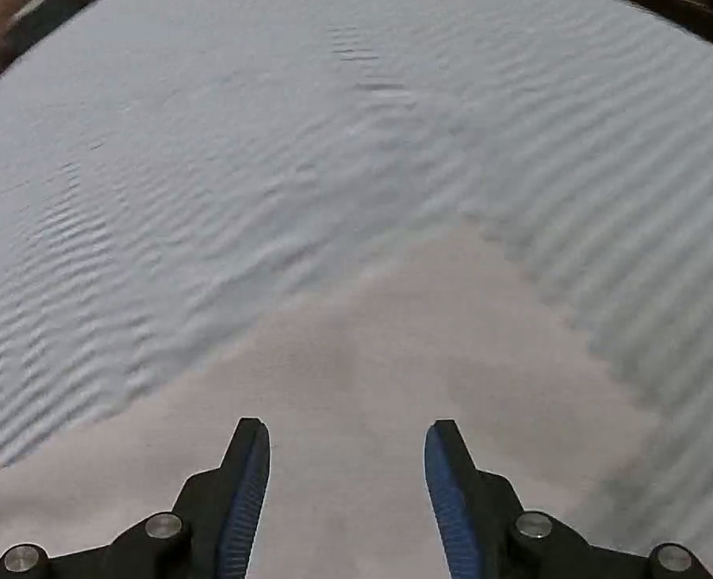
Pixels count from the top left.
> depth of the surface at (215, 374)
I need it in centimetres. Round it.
25 centimetres
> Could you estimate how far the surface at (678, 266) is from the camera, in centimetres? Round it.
21 centimetres
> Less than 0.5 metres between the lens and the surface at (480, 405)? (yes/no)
Yes
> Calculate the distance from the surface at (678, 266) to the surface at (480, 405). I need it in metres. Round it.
0.12 metres
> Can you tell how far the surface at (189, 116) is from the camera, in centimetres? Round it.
41 centimetres
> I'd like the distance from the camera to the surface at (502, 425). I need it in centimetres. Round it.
20 centimetres
